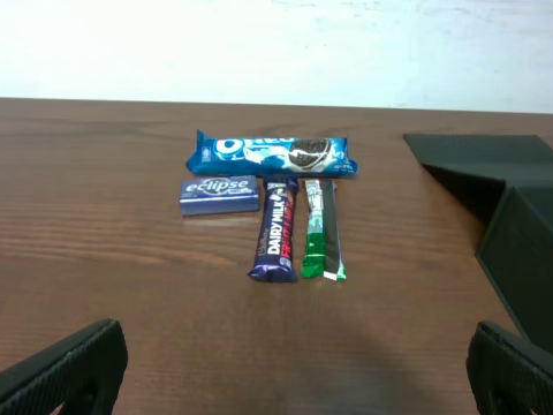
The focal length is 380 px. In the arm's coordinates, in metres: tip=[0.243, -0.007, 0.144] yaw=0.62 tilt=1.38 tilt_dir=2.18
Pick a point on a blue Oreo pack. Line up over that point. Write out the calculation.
Blue Oreo pack: at (228, 156)
Going straight down, the gripper lands: below the picture
Offset right in the picture ≈ -0.068 m
Offset up in the picture ≈ 0.306 m
Picture right, in the arm's axes = (cos(yaw), sin(yaw)) = (cos(0.62), sin(0.62)) = (0.814, 0.581)
Picture up, in the arm's axes = (-sin(yaw), cos(yaw)) = (-0.581, 0.814)
Move = offset right × picture right + offset up × picture up = -0.068 × (0.814, 0.581) + 0.306 × (-0.581, 0.814) = (-0.233, 0.210) m
Target = tip + move = (0.243, -0.007) + (-0.233, 0.210) = (0.010, 0.203) m
Length of the move = √((-0.233)² + 0.210²) = 0.314 m
Already lined up (within 0.02 m)? 0.314 ≥ 0.02, so no
